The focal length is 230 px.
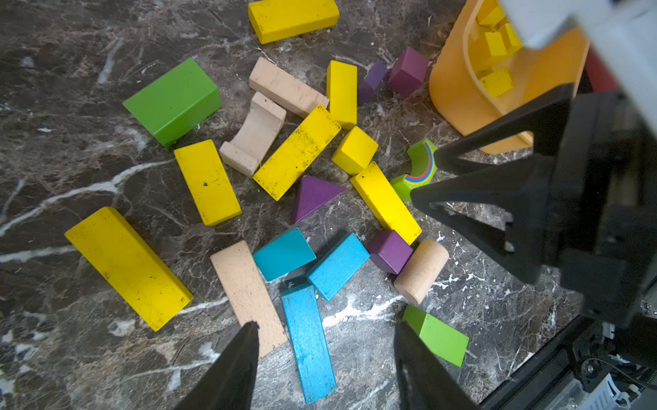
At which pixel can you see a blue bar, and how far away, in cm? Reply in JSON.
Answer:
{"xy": [307, 340], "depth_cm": 20.1}

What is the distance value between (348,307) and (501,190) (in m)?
0.173

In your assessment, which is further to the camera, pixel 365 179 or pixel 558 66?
pixel 558 66

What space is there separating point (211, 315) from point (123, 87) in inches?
7.59

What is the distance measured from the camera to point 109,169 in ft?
0.597

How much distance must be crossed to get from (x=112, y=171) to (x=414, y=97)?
12.32 inches

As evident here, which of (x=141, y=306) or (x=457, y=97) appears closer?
(x=141, y=306)

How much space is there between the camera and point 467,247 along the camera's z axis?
0.940 ft

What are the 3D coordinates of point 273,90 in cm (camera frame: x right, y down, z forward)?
(-4.9, -10.0, 21.6)

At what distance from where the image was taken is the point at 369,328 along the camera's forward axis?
0.774ft

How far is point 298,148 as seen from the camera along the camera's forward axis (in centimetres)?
20.8

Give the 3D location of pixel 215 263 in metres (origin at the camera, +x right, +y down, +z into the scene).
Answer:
(-0.088, 0.045, 0.185)

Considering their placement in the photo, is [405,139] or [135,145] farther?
[405,139]

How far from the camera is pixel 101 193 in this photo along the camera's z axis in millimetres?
179

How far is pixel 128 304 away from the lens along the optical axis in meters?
0.177

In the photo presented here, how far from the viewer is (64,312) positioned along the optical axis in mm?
165

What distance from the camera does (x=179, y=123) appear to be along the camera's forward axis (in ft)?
0.595

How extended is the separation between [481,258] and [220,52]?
366mm
